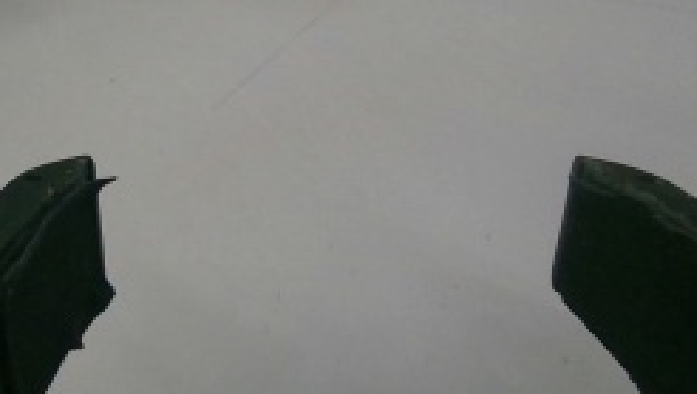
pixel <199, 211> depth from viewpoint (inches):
7.7
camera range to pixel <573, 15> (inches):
10.5
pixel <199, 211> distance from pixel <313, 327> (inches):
2.3
